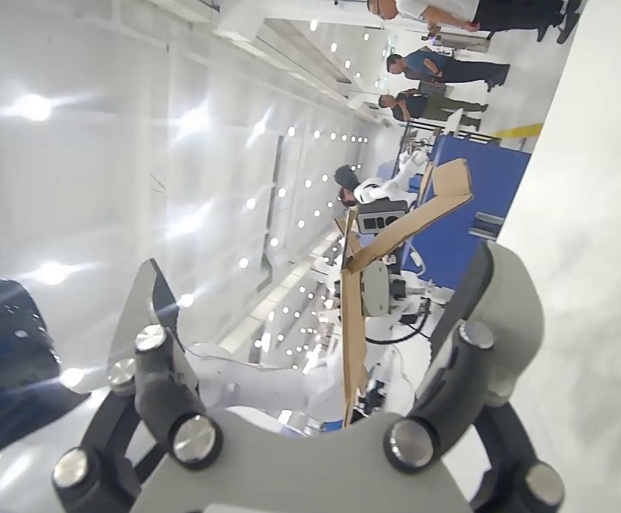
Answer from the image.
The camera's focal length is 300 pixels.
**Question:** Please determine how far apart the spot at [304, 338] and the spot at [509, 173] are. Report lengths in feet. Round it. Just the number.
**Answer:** 21

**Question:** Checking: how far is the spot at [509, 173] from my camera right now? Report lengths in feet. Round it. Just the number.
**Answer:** 4

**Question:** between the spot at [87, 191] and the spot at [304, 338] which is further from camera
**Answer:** spot at [304, 338]

